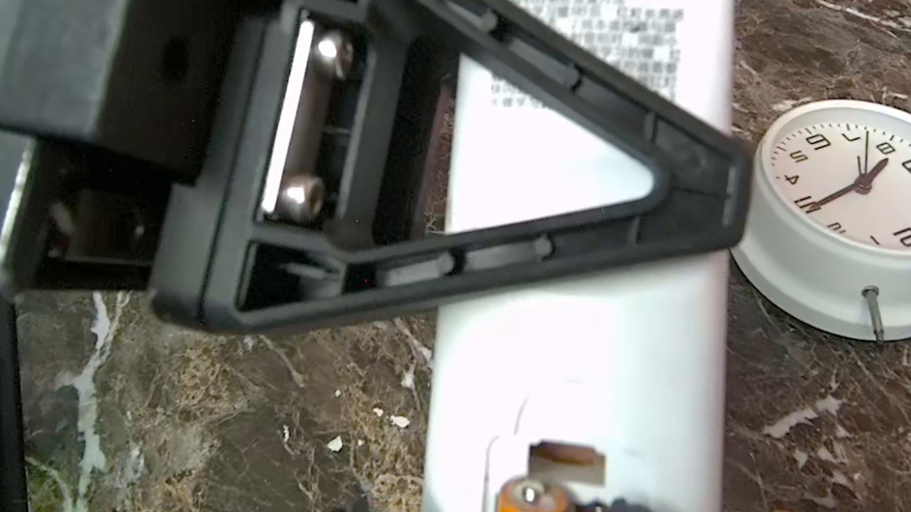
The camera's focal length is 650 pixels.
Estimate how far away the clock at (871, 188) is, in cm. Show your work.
Actual size ~ 11.9 cm
Edge pixels: (838, 334), (890, 107)
Size in the image = sqrt((890 - 838)**2 + (334 - 107)**2) = 233 px
Depth = focal length * actual size / size in the image = 650 * 11.9 / 233 = 33.2 cm
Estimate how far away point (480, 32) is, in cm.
10.3
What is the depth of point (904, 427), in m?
0.288
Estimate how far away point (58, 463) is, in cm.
30.9
